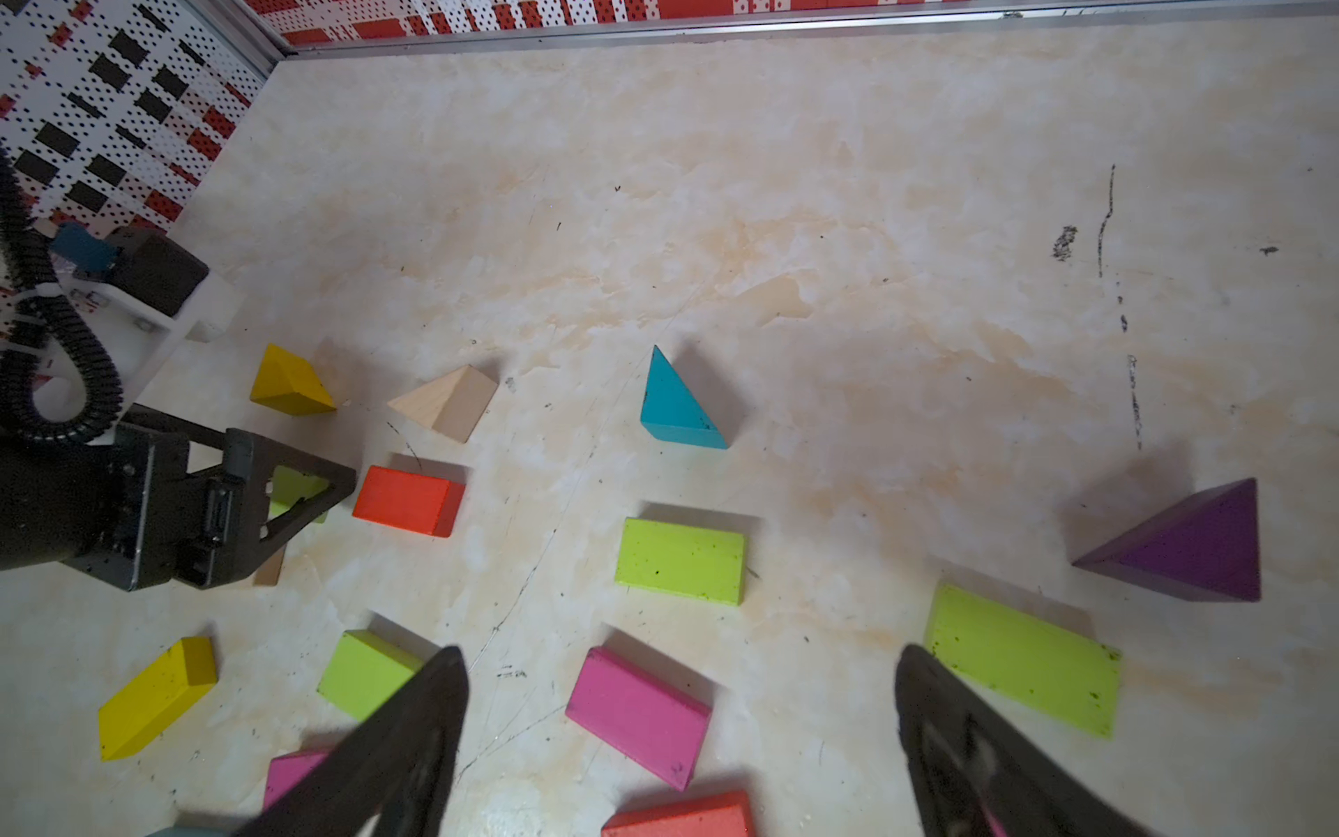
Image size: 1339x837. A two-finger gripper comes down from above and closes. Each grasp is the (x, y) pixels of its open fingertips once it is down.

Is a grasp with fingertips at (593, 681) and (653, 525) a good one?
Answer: No

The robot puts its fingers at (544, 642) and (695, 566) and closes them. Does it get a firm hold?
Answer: No

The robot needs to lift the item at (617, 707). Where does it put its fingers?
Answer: [[619, 773], [664, 647]]

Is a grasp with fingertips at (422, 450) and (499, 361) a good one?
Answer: Yes

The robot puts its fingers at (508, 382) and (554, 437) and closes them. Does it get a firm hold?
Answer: No

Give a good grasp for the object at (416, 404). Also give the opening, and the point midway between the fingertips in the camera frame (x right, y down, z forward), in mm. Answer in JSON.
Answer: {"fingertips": [[405, 431], [504, 382]], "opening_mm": 71, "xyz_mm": [-135, -2, 291]}

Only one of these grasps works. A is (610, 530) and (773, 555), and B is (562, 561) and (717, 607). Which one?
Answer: A

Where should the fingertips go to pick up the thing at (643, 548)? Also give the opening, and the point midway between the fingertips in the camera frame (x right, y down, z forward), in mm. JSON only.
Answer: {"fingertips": [[676, 621], [693, 505]], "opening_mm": 52, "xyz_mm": [6, 69, 230]}

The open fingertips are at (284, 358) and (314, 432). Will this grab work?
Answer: Yes

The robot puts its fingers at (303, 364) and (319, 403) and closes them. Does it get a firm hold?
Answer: No

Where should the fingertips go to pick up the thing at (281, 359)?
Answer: [[271, 423], [327, 368]]

